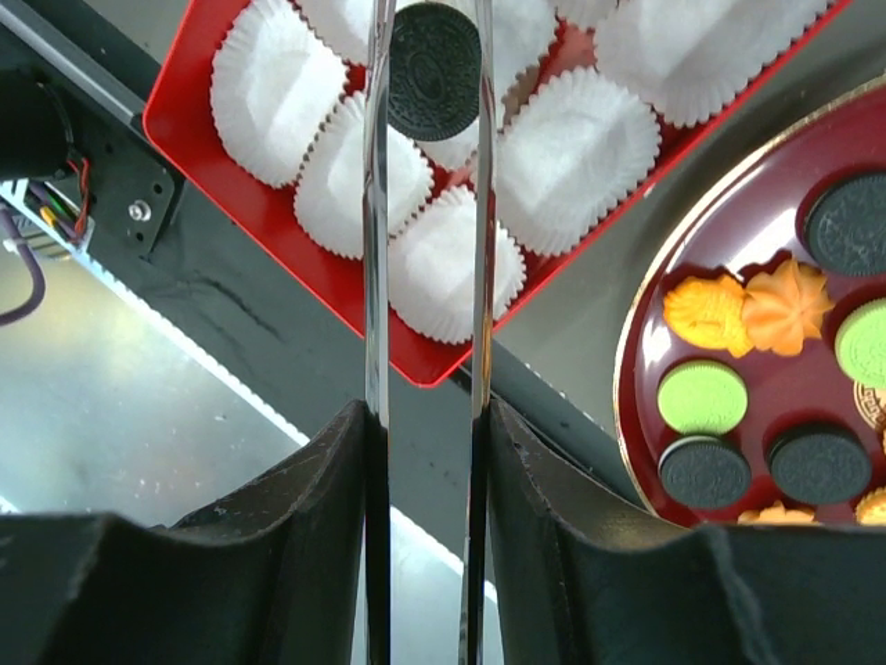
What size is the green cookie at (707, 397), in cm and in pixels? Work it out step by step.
True span ~ 4.4 cm
Opposite edges: (658, 397), (746, 397)
Span in pixels = 746 - 658 = 88 px
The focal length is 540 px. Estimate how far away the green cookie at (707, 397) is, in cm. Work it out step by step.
Depth = focal length * true span / span in pixels = 540 * 4.4 / 88 = 27.0 cm
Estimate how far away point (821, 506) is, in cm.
29.5
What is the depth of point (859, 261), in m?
0.236
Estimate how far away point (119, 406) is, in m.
0.447
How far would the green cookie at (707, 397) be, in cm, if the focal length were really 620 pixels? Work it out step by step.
Depth = focal length * true span / span in pixels = 620 * 4.4 / 88 = 31.0 cm
